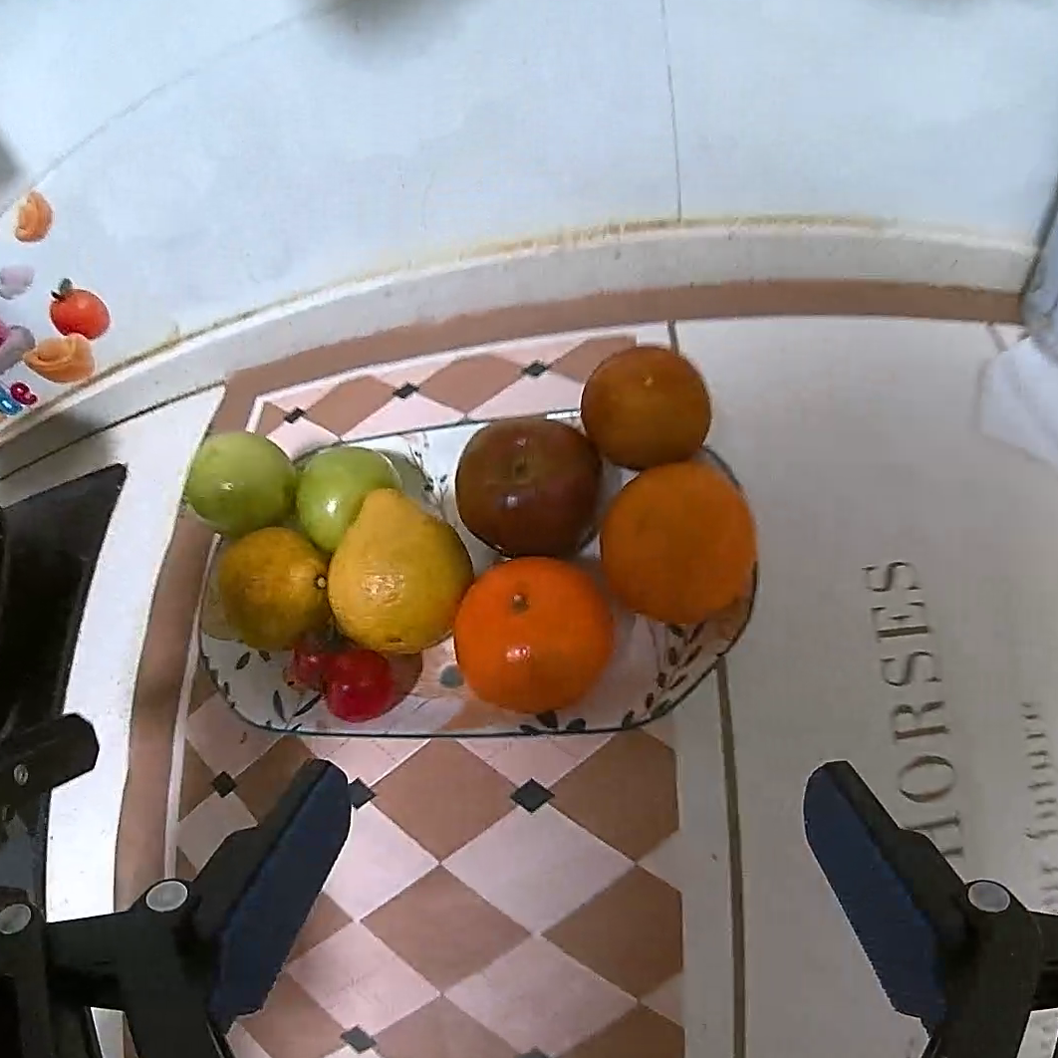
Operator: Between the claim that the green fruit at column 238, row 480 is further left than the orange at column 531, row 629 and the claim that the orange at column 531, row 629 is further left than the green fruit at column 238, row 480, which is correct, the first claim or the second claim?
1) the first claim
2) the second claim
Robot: 1
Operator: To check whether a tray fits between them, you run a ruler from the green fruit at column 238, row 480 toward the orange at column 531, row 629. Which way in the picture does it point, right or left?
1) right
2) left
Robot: 1
